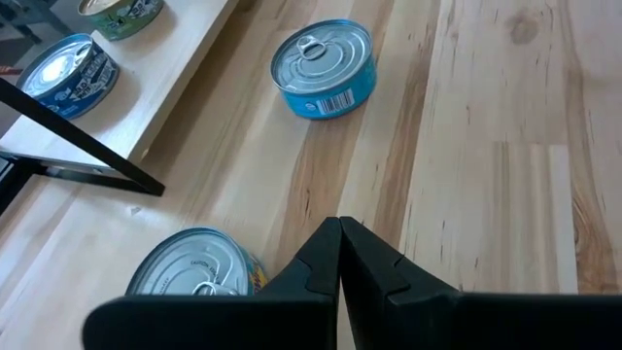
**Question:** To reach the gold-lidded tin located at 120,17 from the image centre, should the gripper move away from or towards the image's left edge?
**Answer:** towards

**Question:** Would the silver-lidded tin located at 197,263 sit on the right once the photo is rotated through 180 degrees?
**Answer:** yes

